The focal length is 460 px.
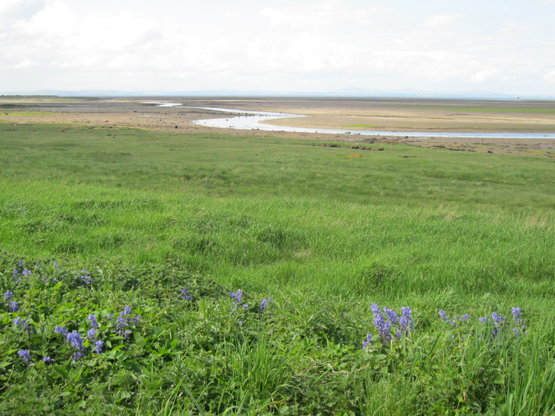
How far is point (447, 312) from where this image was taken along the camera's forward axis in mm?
4890

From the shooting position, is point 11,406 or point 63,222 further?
point 63,222

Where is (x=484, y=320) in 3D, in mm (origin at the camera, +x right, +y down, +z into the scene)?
(1695, 919, 3687)

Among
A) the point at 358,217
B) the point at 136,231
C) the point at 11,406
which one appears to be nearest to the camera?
the point at 11,406

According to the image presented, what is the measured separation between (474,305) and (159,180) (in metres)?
14.5

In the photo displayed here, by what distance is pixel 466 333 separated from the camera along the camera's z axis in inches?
149

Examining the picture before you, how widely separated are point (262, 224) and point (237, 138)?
31.0 metres

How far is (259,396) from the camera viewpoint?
10.2 feet

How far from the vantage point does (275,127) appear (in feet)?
183

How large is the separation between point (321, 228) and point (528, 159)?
25.6 m

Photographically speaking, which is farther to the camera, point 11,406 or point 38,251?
point 38,251

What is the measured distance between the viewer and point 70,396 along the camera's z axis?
3049 millimetres

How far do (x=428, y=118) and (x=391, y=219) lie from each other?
230 feet

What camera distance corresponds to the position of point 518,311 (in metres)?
3.89

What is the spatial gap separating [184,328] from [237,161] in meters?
20.0

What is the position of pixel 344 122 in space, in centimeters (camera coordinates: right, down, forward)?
(954, -1202, 6420)

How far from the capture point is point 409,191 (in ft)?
57.2

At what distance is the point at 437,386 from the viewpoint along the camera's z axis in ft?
10.1

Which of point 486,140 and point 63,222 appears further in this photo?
point 486,140

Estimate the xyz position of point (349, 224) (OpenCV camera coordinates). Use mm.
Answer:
(1507, 336, 9556)

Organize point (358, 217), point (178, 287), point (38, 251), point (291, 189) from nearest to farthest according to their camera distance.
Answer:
point (178, 287) < point (38, 251) < point (358, 217) < point (291, 189)

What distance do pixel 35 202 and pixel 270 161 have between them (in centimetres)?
1468

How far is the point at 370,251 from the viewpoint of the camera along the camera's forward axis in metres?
7.88
